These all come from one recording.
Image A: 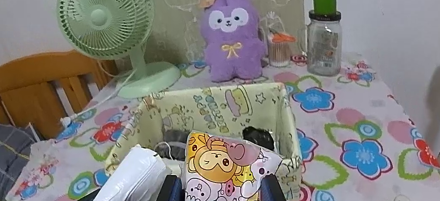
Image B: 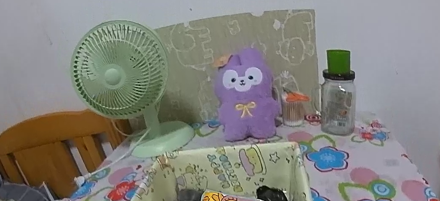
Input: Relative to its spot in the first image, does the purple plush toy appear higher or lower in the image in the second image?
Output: Lower.
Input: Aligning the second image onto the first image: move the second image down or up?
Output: Up.
